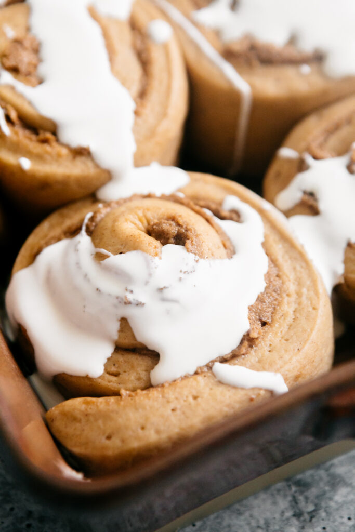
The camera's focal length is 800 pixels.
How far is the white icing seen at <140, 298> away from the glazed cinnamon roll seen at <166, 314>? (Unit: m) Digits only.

0.008

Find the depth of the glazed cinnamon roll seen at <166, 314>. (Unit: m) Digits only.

0.216

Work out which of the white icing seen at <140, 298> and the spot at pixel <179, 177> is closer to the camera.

white icing seen at <140, 298>

